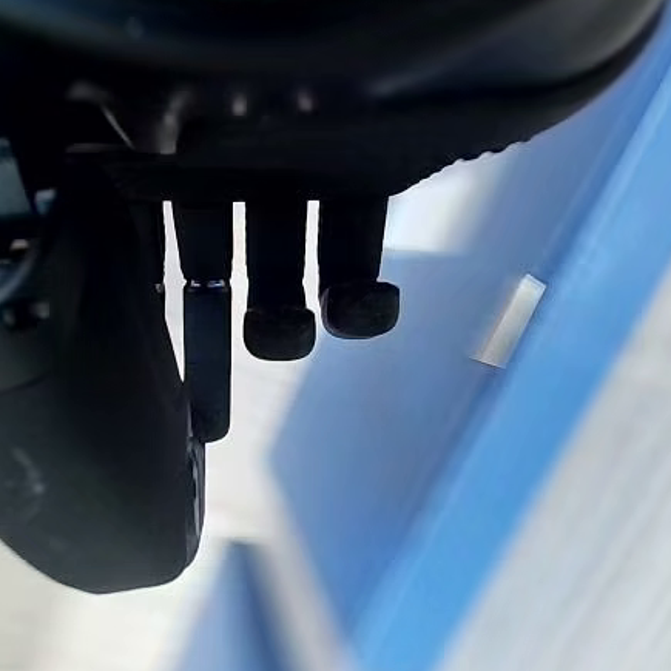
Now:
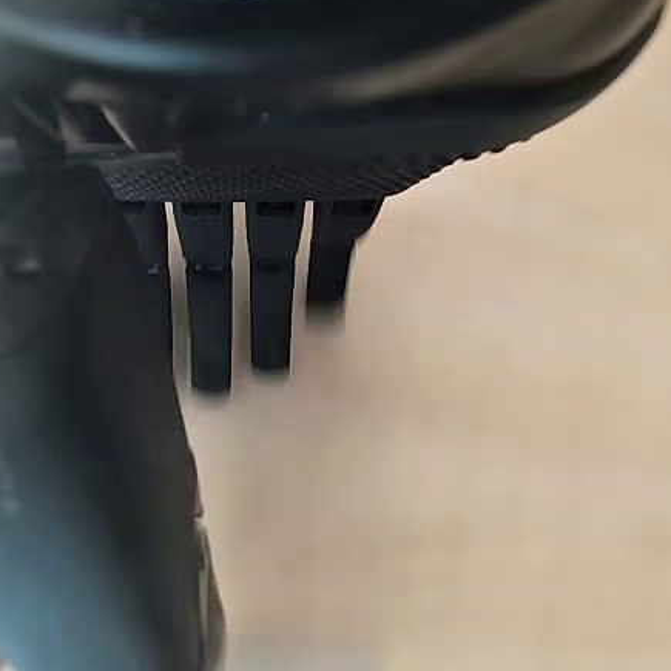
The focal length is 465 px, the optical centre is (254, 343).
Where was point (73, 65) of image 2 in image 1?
on the gripper
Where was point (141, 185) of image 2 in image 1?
on the gripper
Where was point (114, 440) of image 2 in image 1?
on the gripper
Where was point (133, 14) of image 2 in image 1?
on the gripper
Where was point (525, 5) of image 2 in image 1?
on the gripper
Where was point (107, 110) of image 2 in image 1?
on the gripper
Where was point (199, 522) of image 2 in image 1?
on the gripper
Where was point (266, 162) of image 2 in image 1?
on the gripper
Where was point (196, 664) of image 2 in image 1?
on the gripper
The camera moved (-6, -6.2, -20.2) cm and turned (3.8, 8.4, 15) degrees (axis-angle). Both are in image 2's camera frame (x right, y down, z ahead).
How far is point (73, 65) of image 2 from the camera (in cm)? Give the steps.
Same point in image 1: it moves with the camera, so can't triangulate
Depth by eye: about 4.7 cm
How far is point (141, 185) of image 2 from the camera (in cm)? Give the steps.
Same point in image 1: it moves with the camera, so can't triangulate
Depth by eye: about 7.3 cm
